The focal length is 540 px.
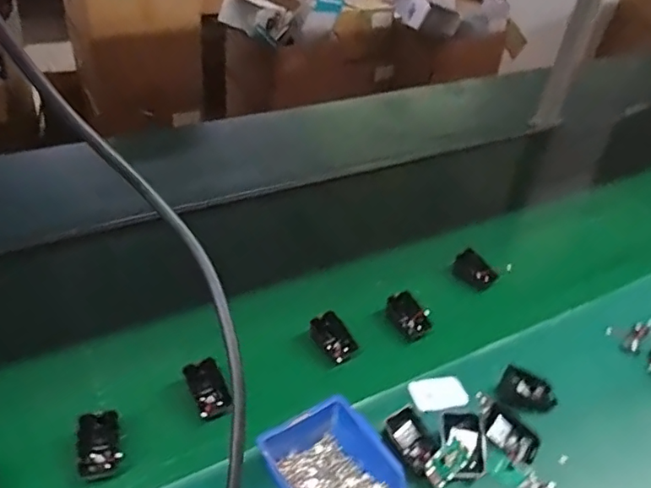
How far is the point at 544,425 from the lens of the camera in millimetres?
687

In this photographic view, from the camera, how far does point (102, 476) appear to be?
22.40 inches

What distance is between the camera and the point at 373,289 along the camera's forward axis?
2.790 feet

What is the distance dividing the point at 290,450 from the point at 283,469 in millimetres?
24

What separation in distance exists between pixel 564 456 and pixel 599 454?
0.172 ft

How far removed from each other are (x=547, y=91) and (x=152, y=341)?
3.973 ft

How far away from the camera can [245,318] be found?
30.01 inches

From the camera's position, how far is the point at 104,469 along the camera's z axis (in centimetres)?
57.2

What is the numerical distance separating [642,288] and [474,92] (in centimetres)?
87.1

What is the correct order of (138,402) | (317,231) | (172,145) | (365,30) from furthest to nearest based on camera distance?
(365,30)
(172,145)
(317,231)
(138,402)

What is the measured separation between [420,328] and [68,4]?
1556mm

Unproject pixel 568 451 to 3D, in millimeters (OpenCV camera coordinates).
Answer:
(287, 245, 663)

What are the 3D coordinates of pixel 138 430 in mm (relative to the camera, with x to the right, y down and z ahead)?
(-219, 218, 626)

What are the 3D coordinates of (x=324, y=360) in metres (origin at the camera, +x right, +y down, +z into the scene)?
(-0.002, 0.157, 0.736)

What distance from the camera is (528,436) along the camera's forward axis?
0.649 meters

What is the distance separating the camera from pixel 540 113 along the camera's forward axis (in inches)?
57.85

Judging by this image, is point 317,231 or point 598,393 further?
point 317,231

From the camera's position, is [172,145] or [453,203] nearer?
[172,145]

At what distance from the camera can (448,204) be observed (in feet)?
4.879

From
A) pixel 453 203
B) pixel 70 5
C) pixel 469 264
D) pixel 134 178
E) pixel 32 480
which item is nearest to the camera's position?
pixel 134 178

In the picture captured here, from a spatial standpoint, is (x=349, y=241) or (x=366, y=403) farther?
(x=349, y=241)

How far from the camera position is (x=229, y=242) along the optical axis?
3.406 feet

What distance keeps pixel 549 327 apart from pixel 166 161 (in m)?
0.853
